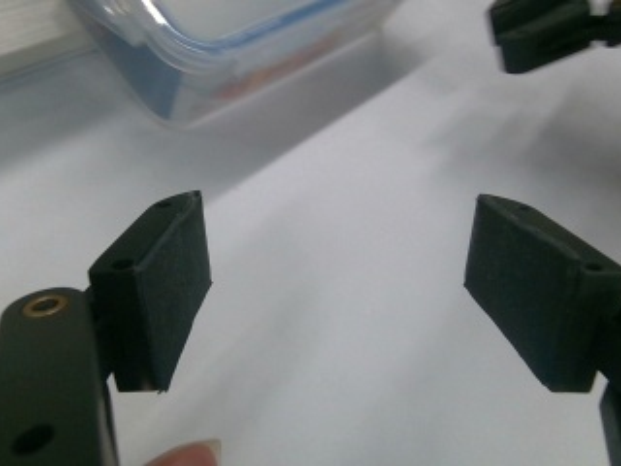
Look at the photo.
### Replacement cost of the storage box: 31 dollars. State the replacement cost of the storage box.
The replacement cost of the storage box is 31 dollars.

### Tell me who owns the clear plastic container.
The photo can't show who owns it.

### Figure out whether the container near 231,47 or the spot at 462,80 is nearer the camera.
The container near 231,47.

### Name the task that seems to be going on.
Unclear, perhaps positioning a gripper over a table.

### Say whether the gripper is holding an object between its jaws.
No, nothing is between them.

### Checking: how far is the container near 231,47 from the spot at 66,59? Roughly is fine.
~98 millimeters.

